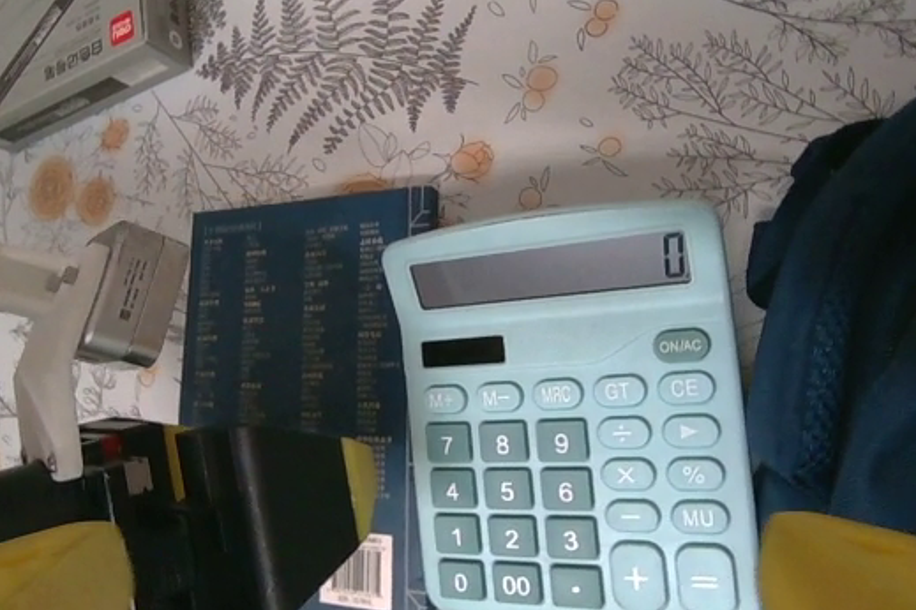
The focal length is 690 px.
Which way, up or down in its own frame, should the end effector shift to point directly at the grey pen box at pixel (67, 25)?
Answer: up
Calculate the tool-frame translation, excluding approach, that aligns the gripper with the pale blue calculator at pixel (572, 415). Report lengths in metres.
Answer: right 0.047 m, then down 0.069 m
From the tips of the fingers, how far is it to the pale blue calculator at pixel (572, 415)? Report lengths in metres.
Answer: approximately 0.153 m
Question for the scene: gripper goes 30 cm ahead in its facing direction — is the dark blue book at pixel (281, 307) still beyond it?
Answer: no
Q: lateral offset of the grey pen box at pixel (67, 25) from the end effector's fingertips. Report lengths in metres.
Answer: left 0.196 m
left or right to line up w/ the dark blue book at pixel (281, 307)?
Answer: left
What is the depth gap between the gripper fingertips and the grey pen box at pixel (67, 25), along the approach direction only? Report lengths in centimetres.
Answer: approximately 32.4 cm
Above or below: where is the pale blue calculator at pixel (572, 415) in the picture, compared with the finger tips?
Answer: above
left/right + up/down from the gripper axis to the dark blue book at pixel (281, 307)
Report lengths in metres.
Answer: left 0.069 m, then down 0.067 m
